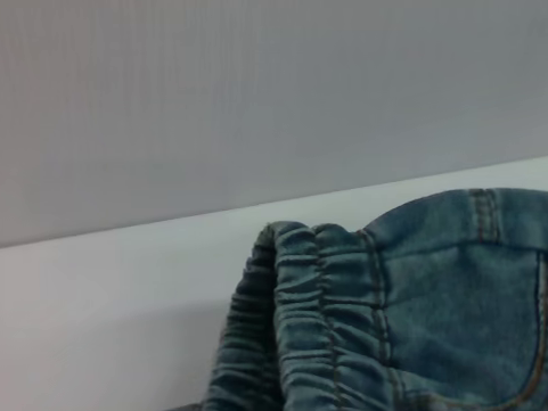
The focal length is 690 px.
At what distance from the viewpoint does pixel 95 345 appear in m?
0.303

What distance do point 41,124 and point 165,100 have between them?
0.183 feet

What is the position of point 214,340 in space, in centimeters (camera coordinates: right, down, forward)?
(-2.6, 6.1, 30.8)

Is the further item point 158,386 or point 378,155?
point 378,155

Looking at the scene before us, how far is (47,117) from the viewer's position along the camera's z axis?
30.4cm

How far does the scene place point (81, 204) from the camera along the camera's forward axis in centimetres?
34.4

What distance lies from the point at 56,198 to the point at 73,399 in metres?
0.102

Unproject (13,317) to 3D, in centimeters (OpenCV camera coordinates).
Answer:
(-11.8, 5.1, 31.2)

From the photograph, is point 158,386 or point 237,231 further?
point 237,231

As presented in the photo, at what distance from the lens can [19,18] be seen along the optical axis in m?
0.270

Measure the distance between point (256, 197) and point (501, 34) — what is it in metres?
0.150

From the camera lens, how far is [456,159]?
1.339 feet

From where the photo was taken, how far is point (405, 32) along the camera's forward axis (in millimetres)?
335

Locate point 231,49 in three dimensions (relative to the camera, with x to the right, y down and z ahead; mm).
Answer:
(-19, -70, 310)

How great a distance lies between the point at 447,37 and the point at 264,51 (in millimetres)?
94

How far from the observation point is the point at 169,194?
0.357m

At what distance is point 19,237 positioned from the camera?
1.134ft

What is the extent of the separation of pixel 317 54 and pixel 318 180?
0.269 ft

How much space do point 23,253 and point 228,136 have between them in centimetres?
11.7

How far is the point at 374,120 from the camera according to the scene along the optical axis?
1.205 ft
